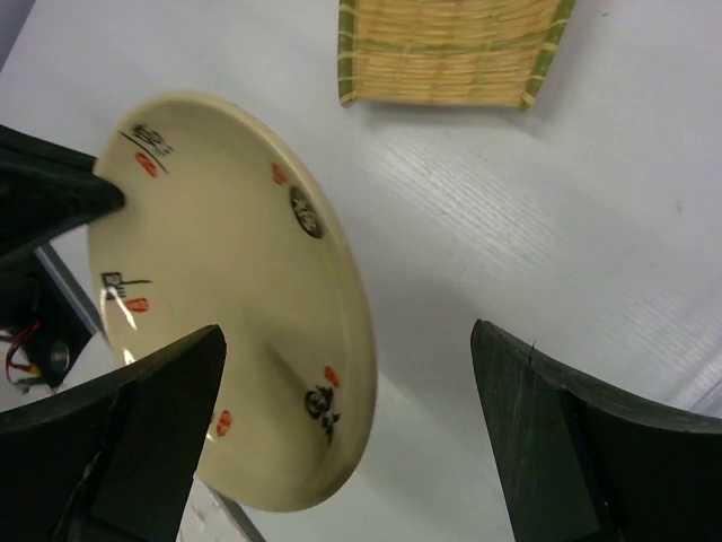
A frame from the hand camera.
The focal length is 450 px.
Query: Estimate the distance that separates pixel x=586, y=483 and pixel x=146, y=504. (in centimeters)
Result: 8.7 cm
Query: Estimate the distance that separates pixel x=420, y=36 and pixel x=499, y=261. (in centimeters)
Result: 15.7 cm
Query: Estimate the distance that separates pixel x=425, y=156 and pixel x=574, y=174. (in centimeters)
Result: 9.4 cm
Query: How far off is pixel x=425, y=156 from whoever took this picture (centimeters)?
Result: 30.3 cm
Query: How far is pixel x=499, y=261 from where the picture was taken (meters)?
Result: 0.277 m
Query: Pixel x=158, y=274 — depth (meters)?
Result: 0.185 m
